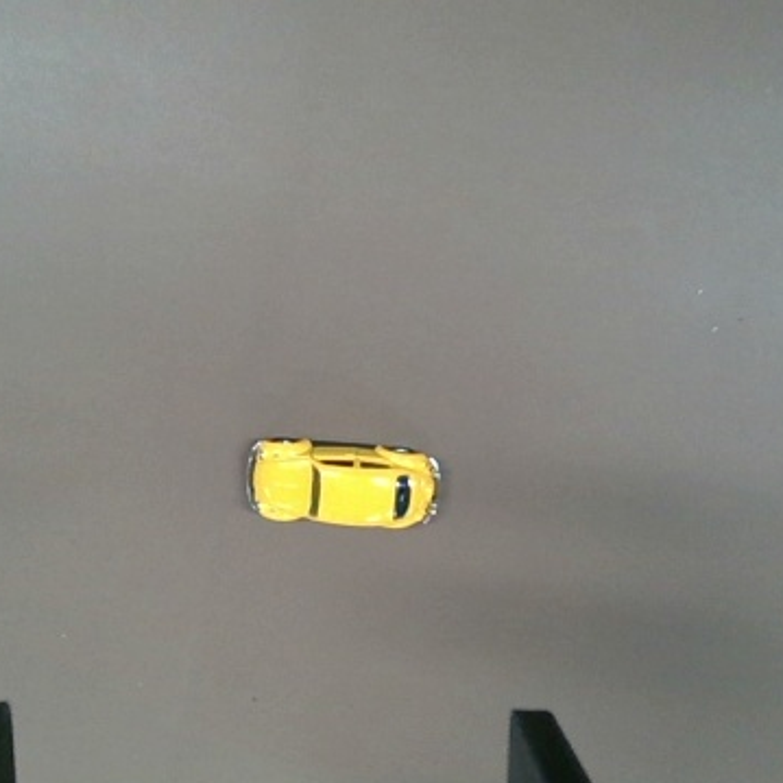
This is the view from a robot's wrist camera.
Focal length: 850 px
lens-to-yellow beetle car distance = 18.7 inches.
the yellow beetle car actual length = 4.3 inches.
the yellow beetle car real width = 1.8 inches.
